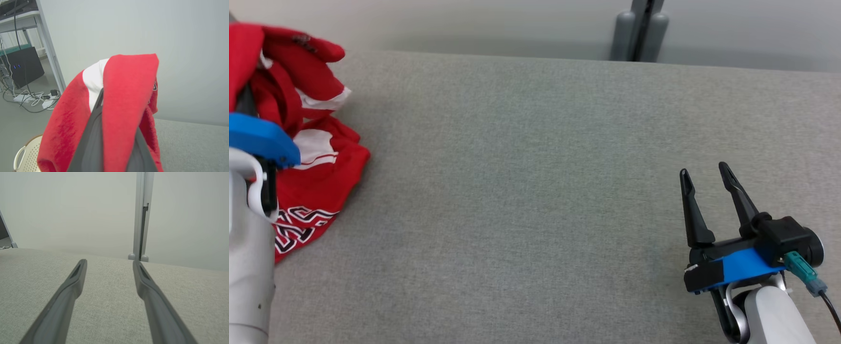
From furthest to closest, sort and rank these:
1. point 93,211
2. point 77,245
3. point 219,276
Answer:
1. point 77,245
2. point 93,211
3. point 219,276

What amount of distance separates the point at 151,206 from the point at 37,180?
62.2 cm

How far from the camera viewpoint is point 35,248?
86.6cm

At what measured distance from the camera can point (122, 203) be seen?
1.759 ft

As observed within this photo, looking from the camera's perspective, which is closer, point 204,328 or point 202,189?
point 204,328

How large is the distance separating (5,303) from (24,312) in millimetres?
57

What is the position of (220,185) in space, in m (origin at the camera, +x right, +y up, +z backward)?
(0.384, 0.262, -0.405)

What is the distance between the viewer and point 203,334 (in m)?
0.161

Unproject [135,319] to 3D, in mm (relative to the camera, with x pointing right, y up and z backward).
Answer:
(33, -96, -182)

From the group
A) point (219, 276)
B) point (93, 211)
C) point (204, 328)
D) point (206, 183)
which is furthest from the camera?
point (93, 211)

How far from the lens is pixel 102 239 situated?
0.655 m

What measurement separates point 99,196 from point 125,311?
0.532 metres

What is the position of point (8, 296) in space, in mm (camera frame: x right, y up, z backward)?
(-218, -80, -225)

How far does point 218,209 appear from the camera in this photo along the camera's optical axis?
0.442m

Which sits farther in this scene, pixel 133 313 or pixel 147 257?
pixel 147 257

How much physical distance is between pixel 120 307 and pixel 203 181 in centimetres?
52.9

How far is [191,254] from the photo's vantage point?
0.550 metres

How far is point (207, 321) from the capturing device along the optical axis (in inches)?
7.03

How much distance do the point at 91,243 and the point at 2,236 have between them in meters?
1.900

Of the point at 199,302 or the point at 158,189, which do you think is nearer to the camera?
the point at 199,302

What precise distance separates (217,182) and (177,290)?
446 mm

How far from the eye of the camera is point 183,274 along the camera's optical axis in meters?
0.293

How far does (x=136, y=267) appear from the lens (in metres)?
0.098
